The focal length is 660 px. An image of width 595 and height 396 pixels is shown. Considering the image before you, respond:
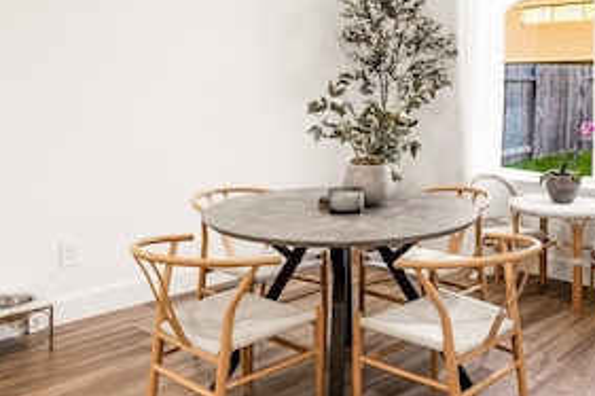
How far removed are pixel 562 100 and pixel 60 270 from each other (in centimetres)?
347

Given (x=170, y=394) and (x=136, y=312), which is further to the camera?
(x=136, y=312)

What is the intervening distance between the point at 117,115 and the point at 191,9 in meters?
0.85

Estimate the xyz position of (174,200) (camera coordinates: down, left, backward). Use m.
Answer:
(-0.01, 0.77, -4.31)

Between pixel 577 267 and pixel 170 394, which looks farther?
pixel 577 267

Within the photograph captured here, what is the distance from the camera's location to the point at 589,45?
14.2 feet

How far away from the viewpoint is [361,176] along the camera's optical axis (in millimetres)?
2937

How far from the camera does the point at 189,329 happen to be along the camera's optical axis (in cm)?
251

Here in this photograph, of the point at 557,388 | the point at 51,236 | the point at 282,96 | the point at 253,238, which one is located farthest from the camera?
the point at 282,96

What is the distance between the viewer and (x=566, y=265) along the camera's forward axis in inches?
177

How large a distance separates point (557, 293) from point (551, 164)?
3.14 feet

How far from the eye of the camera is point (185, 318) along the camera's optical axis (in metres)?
2.61

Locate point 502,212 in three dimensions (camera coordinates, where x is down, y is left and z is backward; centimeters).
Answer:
(10, -149, -469)

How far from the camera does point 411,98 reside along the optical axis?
4513 millimetres

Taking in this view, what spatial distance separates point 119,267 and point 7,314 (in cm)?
80

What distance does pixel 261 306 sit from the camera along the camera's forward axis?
2641 mm

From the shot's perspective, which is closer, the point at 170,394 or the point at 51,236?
the point at 170,394

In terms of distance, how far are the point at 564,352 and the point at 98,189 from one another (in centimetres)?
270

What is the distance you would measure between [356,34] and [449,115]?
3.20 feet

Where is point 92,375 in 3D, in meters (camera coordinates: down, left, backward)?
(0.79, 0.93, -3.25)

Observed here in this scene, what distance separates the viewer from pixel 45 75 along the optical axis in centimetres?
366

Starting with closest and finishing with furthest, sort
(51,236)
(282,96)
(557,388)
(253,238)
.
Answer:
(253,238) < (557,388) < (51,236) < (282,96)

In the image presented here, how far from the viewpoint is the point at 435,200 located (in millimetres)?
3054
